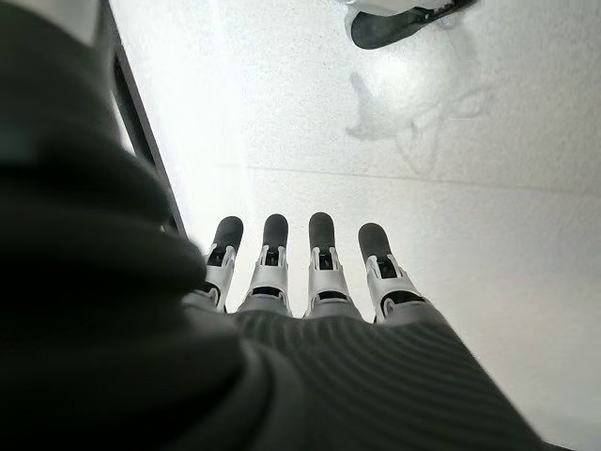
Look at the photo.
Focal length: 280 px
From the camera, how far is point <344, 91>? 49.2 centimeters
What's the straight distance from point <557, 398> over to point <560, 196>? 61.9 centimeters
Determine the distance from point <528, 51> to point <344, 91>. 25.8 centimeters
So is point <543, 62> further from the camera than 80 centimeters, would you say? nope
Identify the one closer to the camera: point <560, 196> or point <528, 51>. point <528, 51>
